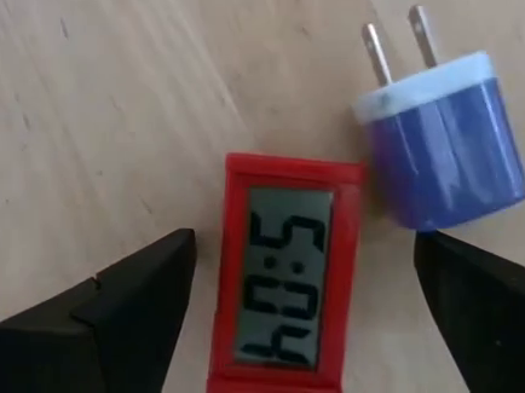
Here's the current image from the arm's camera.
In the image, which direction should the red digital timer be nudged to increase its distance from the blue plug charger, left or right?
Answer: left
Seen from the camera, which direction should I sweep my arm to get from the red digital timer over to the blue plug charger: right or left?
Answer: right
